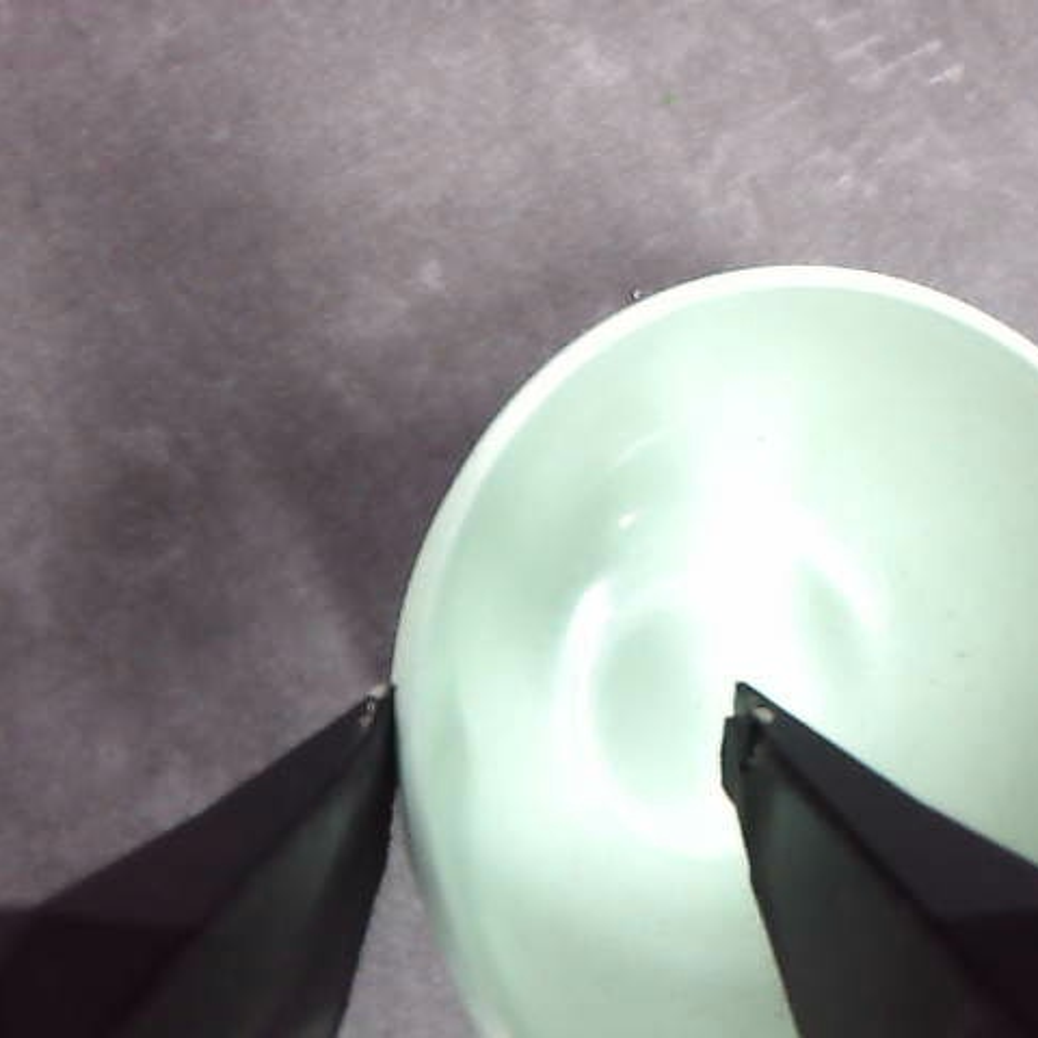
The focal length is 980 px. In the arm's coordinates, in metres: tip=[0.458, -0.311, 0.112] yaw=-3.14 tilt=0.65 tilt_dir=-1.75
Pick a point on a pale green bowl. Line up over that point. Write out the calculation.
Pale green bowl: pixel (816, 485)
Where the gripper would land: (525, 742)
Offset right in the picture ≈ 0.061 m
Offset up in the picture ≈ 0.054 m
Picture right, in the arm's axes = (cos(yaw), sin(yaw)) = (cos(-3.14), sin(-3.14)) = (-1.000, -0.002)
Picture up, in the arm's axes = (-sin(yaw), cos(yaw)) = (0.002, -1.000)
Move = offset right * picture right + offset up * picture up = 0.061 * (-1.000, -0.002) + 0.054 * (0.002, -1.000) = (-0.061, -0.054) m
Goal = tip + move = (0.458, -0.311) + (-0.061, -0.054) = (0.397, -0.365) m
Length of the move = sqrt((-0.061)^2 + (-0.054)^2) = 0.081 m
Lined up before moving (within 0.02 m)? 0.081 >= 0.02, so no
